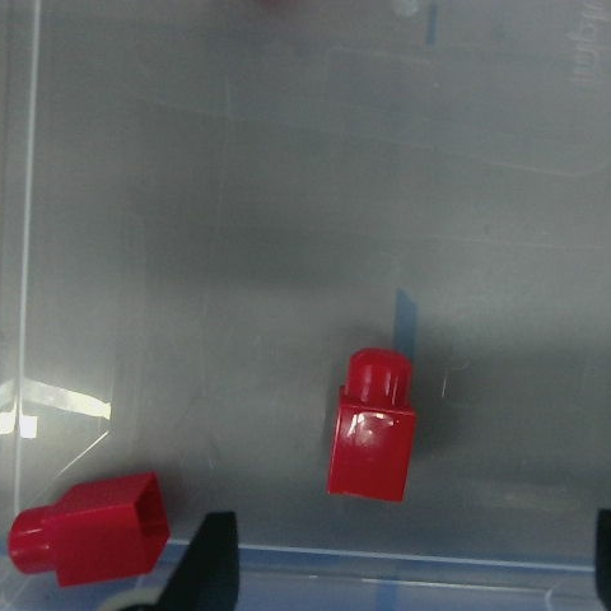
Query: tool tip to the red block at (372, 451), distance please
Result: 0.077 meters.
